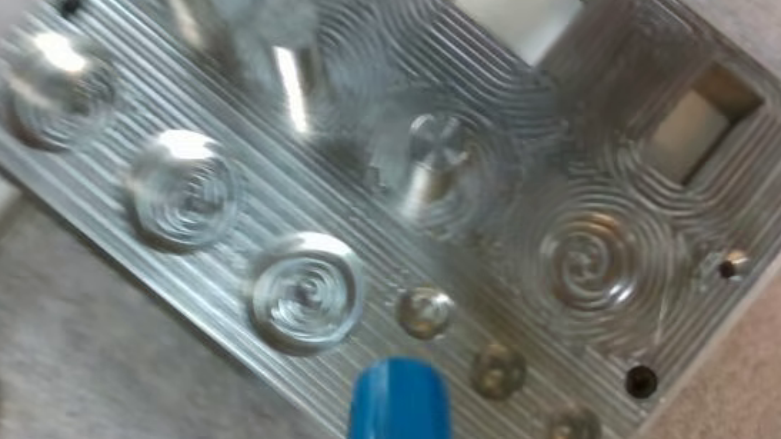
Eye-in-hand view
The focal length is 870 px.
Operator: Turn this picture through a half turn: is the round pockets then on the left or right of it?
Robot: Right
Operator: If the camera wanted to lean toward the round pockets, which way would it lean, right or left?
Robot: Left
